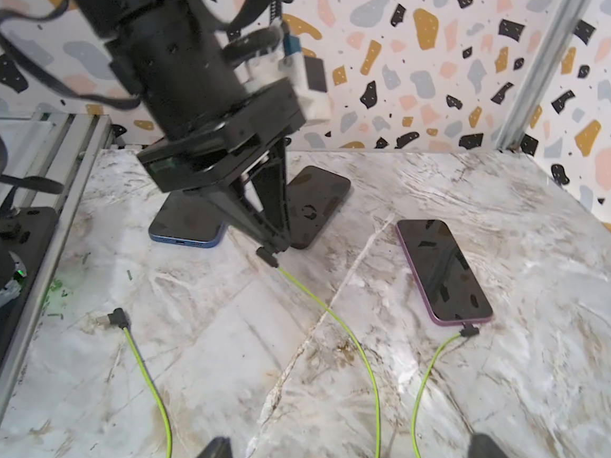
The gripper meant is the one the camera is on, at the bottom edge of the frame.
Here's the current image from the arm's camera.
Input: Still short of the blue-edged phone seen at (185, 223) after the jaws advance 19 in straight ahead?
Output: no
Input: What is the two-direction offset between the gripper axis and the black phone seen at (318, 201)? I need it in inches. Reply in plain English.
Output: To line the gripper up with the black phone seen at (318, 201) in its own frame, it should move 1.8 in left and 2.4 in down.
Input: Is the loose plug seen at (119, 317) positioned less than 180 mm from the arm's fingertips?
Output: no
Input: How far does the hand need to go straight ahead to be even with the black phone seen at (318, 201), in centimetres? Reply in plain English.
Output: The remaining forward travel before the fingers are even with the black phone seen at (318, 201) is 36.9 cm.
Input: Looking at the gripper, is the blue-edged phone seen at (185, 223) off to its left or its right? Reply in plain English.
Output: Relative to my fingers, the blue-edged phone seen at (185, 223) is on my left.
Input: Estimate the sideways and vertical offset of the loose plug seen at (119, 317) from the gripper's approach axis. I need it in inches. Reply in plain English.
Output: The alignment correction needed for the loose plug seen at (119, 317) in the tool frame is 7.7 in left and 3.5 in down.
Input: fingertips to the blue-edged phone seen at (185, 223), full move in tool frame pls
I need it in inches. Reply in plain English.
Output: The fingertips will meet the blue-edged phone seen at (185, 223) after a gripper-frame move of 7.2 in left, 2.3 in down and 11.5 in forward.
